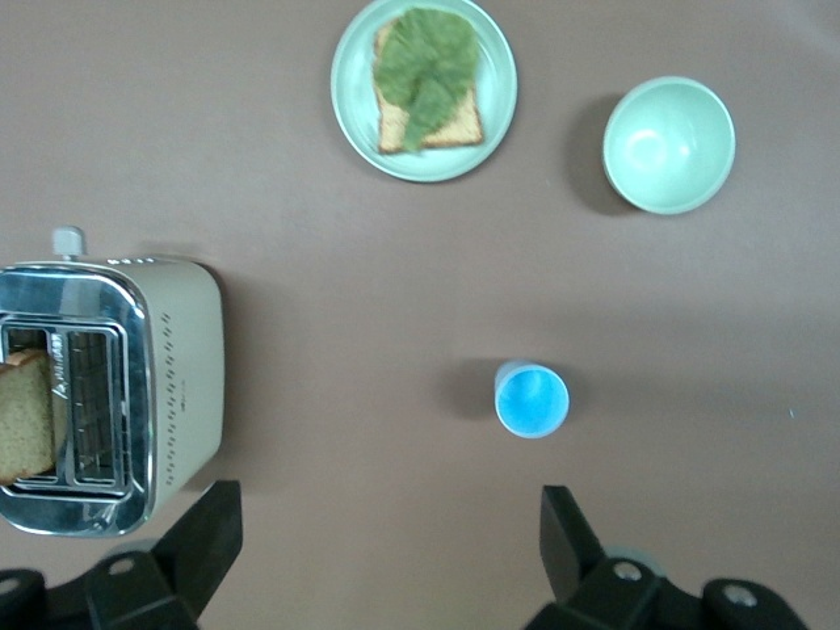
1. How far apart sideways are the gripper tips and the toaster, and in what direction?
0.245 m to the left.
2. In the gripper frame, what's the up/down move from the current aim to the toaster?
0.033 m up.
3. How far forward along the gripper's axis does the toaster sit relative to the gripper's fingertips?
~0.272 m.
